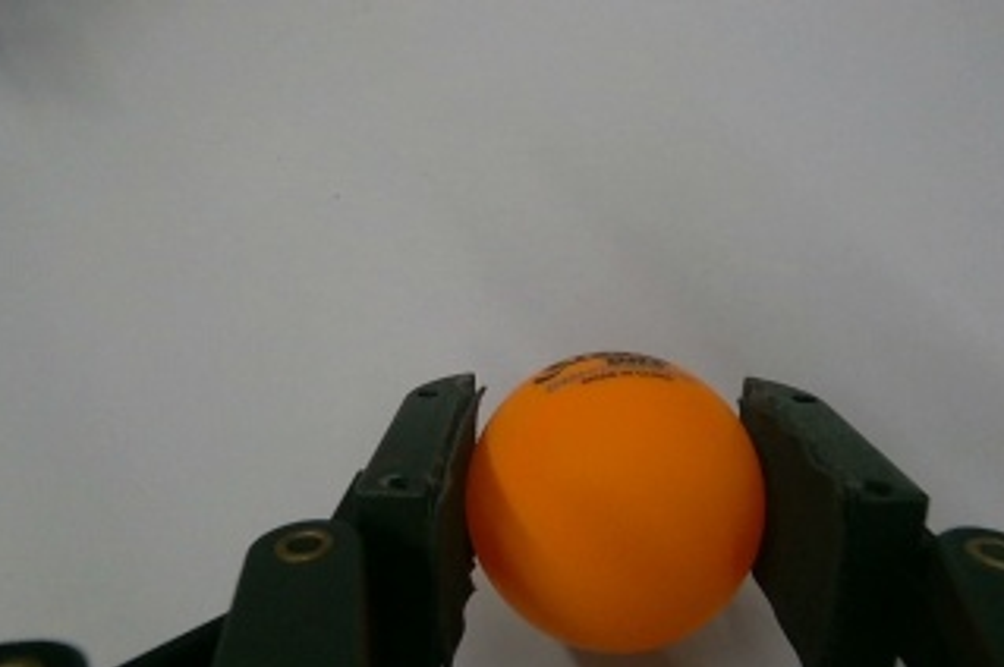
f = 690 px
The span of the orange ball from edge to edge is 3.5cm.
